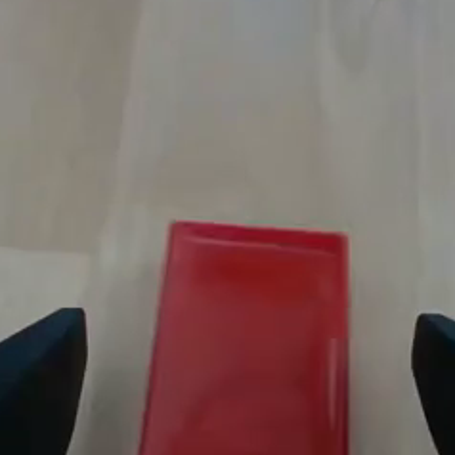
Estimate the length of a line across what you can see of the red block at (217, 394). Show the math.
True span: about 3.4 cm
Edge pixels: (148, 394), (346, 394)
Apparent span = 346 - 148 = 198 px
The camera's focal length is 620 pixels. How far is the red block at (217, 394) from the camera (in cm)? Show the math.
Distance = focal length * true span / apparent span = 620 * 3.4 / 198 = 10.6 cm
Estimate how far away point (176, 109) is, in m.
0.151
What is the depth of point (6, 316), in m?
0.128
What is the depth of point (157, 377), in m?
0.107
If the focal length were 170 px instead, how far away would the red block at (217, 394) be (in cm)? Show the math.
Distance = focal length * true span / apparent span = 170 * 3.4 / 198 = 2.9 cm
